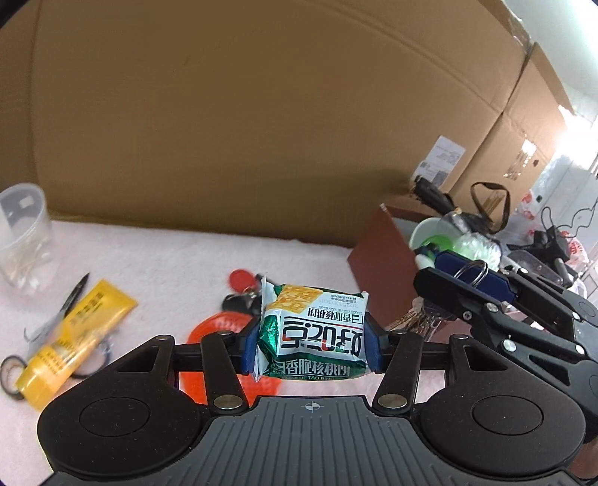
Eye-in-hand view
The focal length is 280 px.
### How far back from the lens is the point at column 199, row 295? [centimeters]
27.9 centimetres

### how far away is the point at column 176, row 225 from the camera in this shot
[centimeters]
35.6 centimetres

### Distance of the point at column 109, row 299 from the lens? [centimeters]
22.2 centimetres

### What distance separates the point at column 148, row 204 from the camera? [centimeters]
31.9 centimetres

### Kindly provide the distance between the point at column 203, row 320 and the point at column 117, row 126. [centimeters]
23.7 centimetres

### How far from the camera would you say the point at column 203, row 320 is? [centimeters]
26.2 centimetres

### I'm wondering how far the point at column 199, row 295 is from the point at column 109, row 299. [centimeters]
9.9 centimetres

